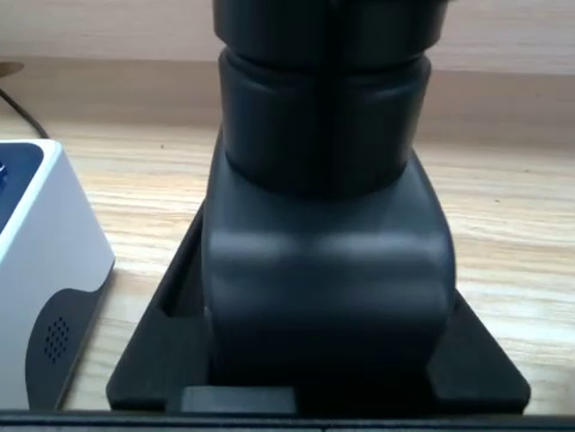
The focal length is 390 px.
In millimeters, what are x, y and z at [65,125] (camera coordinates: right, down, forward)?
(-168, -68, 288)

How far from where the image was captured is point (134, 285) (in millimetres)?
177

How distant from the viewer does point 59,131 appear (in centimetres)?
28.2

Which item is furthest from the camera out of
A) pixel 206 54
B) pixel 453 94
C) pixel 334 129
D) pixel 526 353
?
pixel 206 54

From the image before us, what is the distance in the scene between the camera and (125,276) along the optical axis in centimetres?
18.0

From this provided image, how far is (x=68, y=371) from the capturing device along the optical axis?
0.133m

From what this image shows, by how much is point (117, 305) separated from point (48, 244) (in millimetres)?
51

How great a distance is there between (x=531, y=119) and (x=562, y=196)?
0.084 meters

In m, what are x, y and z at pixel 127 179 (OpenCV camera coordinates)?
(-0.098, -0.022, 0.238)

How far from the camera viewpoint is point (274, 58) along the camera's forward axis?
2.08 inches

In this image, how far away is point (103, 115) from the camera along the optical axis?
0.299 m

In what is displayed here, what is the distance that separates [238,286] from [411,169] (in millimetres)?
36

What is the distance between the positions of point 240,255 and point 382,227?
0.073 feet

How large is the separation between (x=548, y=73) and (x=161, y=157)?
31.9 cm

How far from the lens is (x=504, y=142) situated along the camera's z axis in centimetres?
26.0

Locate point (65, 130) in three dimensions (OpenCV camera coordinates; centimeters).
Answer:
(-16.5, -6.3, 28.4)

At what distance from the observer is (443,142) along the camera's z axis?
26.1cm

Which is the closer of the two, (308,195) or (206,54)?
(308,195)

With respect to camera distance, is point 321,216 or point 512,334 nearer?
point 321,216

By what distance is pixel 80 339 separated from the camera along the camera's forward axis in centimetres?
14.2

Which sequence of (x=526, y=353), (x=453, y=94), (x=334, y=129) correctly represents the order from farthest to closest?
(x=453, y=94) → (x=526, y=353) → (x=334, y=129)

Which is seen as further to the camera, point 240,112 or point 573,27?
point 573,27

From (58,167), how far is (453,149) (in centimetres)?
22.3
